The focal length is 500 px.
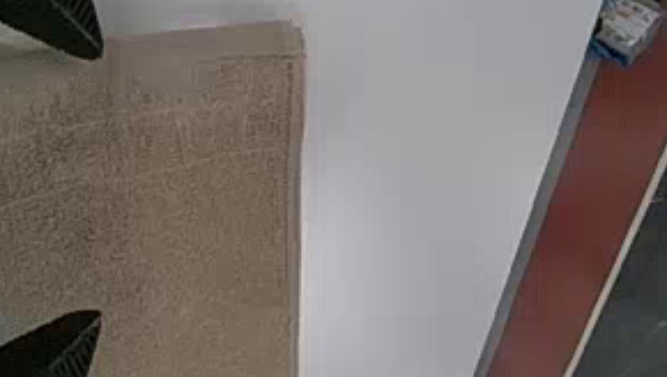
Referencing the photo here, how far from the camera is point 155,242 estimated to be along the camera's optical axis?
0.26 metres

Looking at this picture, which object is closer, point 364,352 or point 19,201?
point 19,201

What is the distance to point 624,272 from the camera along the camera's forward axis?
114.62 inches

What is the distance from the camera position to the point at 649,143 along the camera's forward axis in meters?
2.42

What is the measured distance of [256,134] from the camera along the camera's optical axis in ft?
0.86

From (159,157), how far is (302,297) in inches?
5.87

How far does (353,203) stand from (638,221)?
9.335 ft

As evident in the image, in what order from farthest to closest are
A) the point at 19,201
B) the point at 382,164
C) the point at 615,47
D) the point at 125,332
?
the point at 615,47, the point at 382,164, the point at 125,332, the point at 19,201

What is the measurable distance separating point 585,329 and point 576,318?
0.688 ft

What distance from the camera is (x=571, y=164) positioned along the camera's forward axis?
6.878 ft

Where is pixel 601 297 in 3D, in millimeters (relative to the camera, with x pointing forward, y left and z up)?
(2861, -1479, -606)

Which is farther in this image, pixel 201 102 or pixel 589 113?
pixel 589 113

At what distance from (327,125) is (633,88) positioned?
7.369 ft

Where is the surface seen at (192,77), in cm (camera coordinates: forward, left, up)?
(23.1, 6.7, 5.3)

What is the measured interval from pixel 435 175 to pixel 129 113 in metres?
0.22

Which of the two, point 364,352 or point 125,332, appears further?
point 364,352

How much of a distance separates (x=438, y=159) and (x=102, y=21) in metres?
0.24

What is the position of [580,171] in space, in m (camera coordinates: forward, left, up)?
(2.160, -1.033, 0.073)

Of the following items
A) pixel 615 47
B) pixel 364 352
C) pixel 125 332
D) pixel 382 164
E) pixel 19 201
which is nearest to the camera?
pixel 19 201

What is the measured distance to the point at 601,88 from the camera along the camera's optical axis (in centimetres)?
198.7

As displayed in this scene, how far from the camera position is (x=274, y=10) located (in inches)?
9.63

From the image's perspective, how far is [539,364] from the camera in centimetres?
276.2

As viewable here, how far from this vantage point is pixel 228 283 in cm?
29.7
